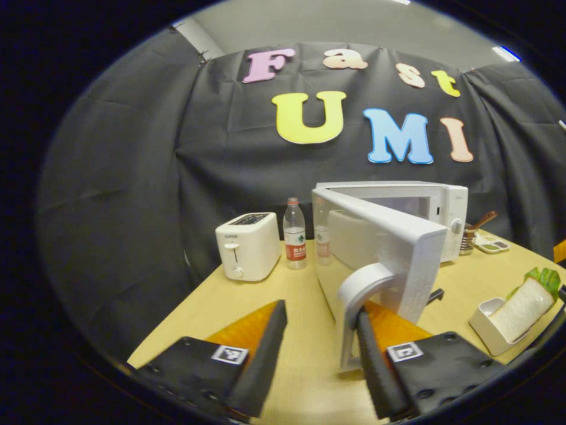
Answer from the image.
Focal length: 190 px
Which of the spot at pixel (272, 330) and the white toaster near (247, 245) is at the greater distance from the camera?
(A) the spot at pixel (272, 330) (B) the white toaster near (247, 245)

(B)

How much distance separates the camera from the spot at pixel (298, 255)?
(A) 1.038m (B) 0.321m (C) 0.577m (D) 1.869m

(C)

Can you tell how far the spot at pixel (277, 264) is from the camera?
(A) 0.891m (B) 0.626m

(B)

What's the z-distance of the spot at pixel (309, 127) from the camera?
(A) 0.787m (B) 0.514m (C) 0.220m (D) 0.336m

(A)

So how far is the white toaster near (247, 245) from the spot at pixel (272, 330)?
(A) 0.409m (B) 1.662m (C) 0.825m

(A)

